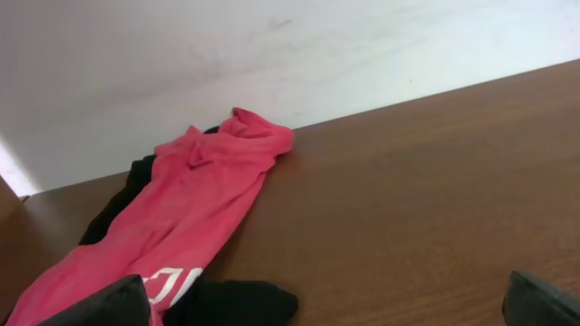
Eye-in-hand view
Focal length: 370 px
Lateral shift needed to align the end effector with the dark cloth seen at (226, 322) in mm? 80 left
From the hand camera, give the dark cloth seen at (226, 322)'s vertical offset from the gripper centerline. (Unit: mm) 168 down
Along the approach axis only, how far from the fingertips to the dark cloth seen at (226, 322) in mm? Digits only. 133
